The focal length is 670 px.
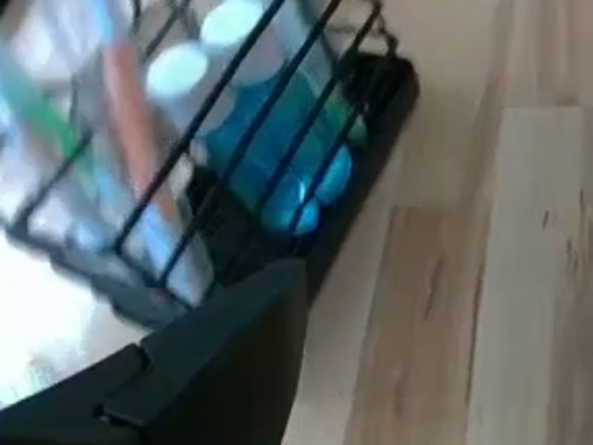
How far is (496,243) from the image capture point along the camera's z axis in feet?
0.836

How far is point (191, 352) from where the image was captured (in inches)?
3.06

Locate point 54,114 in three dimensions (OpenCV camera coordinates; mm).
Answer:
(-72, -33, 221)

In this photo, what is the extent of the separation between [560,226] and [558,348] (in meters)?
0.049

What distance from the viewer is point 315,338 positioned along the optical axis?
0.268 meters

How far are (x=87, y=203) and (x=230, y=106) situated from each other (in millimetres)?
56

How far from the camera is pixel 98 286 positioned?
270 mm

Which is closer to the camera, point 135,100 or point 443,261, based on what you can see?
point 135,100

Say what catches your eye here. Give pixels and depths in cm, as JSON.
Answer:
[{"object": "caddy", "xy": [207, 119], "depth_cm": 22.6}]

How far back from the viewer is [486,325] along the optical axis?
9.43 inches

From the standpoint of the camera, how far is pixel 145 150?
204 mm

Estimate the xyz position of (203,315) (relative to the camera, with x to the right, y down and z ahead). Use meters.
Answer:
(-0.011, 0.011, 0.088)

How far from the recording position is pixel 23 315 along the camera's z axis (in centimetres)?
33.8

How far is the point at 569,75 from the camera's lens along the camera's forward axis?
0.280 metres

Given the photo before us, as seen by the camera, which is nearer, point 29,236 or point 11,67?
point 11,67

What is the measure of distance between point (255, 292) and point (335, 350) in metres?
0.172

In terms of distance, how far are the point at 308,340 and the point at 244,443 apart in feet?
0.606

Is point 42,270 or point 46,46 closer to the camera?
point 42,270
